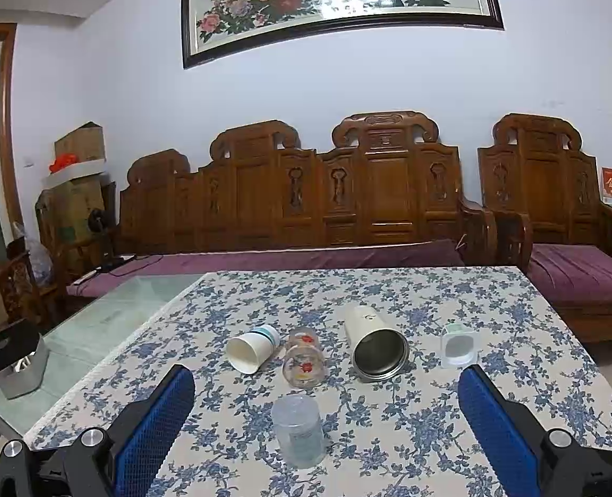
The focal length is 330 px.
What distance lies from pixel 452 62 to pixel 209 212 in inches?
61.11

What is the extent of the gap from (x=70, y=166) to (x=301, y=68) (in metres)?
1.561

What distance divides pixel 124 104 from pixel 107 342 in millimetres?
1924

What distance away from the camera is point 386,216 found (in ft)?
5.050

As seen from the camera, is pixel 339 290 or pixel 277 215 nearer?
pixel 339 290

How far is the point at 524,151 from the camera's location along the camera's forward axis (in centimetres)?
130.2

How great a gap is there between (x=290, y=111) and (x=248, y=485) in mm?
1666

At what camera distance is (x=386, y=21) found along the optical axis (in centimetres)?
135.6

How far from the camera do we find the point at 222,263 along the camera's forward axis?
5.131 ft

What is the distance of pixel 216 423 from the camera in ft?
1.373

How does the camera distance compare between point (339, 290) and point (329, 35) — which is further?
point (329, 35)

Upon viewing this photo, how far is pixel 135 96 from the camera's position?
1.867m

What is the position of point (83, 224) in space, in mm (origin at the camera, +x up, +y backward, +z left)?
(194, -1802, 1475)

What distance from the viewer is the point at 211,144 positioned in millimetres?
1780

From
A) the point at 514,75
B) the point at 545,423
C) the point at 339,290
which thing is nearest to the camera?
the point at 545,423

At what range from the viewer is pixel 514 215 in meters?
0.919

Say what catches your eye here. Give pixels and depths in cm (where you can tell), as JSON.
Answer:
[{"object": "cream steel-lined mug", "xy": [375, 342]}, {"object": "clear plastic cup", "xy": [299, 429]}, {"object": "white paper cup", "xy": [251, 342], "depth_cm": 52.2}]

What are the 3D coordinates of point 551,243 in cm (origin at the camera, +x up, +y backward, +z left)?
(5.5, -128.5, -120.8)
